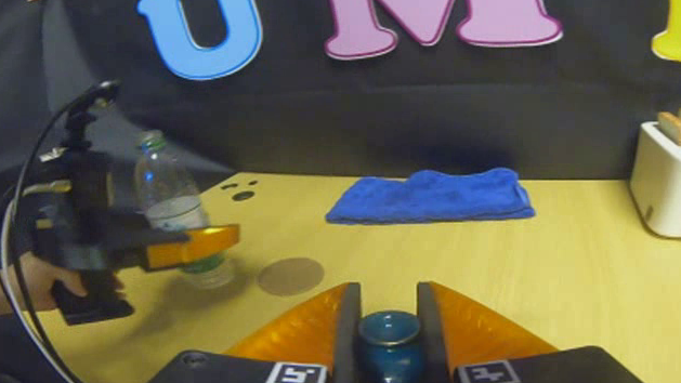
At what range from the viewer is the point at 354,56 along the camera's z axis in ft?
1.881

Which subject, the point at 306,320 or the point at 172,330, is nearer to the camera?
the point at 306,320

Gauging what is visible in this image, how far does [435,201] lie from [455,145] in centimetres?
13.0

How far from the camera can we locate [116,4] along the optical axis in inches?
27.11

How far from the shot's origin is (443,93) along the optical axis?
556 millimetres

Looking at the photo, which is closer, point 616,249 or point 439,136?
point 616,249

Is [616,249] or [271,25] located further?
[271,25]

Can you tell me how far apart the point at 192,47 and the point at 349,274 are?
651 mm

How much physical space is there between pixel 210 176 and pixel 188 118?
0.223m

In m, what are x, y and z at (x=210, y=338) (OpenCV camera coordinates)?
(-0.191, 0.239, 0.431)

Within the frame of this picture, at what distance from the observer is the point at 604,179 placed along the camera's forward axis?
527mm

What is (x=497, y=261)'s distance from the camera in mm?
446

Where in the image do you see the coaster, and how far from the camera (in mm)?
[290, 276], 534 mm

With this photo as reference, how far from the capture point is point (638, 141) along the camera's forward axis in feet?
1.450

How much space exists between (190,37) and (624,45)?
0.868 meters

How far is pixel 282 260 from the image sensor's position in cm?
58.2

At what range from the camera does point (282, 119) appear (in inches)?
28.95

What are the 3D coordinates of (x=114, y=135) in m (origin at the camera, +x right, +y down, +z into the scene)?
(-0.754, -0.184, 0.949)

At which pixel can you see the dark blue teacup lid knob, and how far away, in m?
(390, 350), 0.104 m
